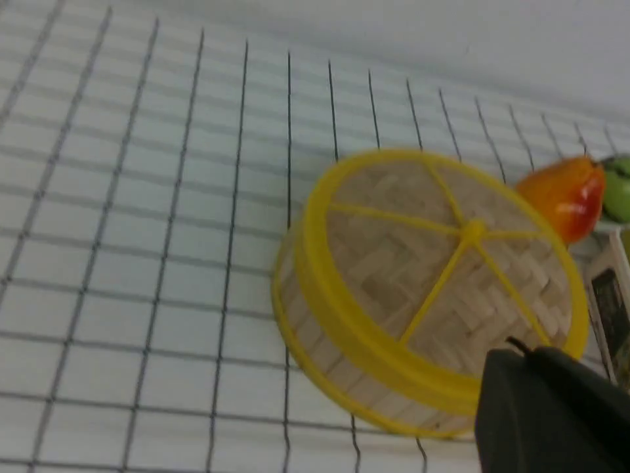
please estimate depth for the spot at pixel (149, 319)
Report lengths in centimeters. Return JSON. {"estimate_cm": 40.6}
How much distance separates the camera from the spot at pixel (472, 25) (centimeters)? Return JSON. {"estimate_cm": 69.7}
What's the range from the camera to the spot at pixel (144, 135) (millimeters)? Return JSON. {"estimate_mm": 517}
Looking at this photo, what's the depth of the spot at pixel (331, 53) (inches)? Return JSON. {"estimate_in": 27.6}
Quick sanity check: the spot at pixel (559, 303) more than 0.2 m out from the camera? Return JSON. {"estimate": true}
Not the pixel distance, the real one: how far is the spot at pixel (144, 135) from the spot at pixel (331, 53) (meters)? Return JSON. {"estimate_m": 0.281}
